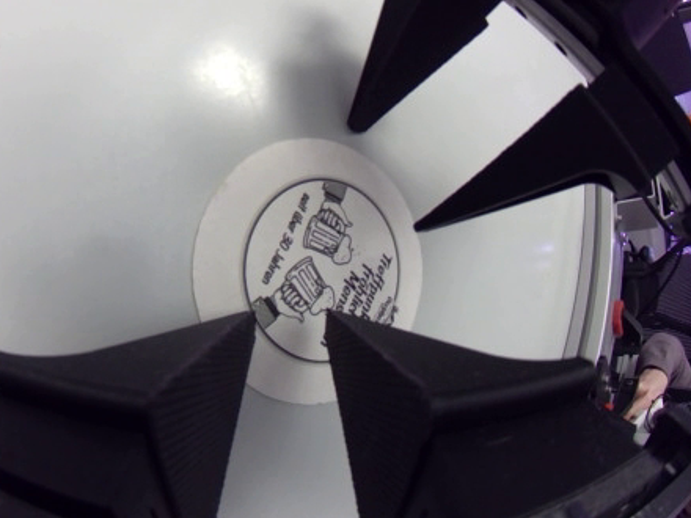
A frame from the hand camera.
**Question:** What is the depth value of the spot at (322,501)?
**Answer:** 5.2 inches

**Question:** What is the depth value of the spot at (586,226)?
**Answer:** 13.3 inches

**Question:** What is the depth value of the spot at (291,369)?
**Answer:** 4.9 inches

**Question:** What is the depth value of the spot at (588,217)?
**Answer:** 13.5 inches

**Question:** What is the depth value of the spot at (195,51)?
**Answer:** 4.2 inches

**Question:** What is the depth value of the spot at (481,327)?
**Answer:** 7.8 inches

**Question:** I want to know how far the spot at (233,149) is from the camera.
**Answer:** 4.5 inches

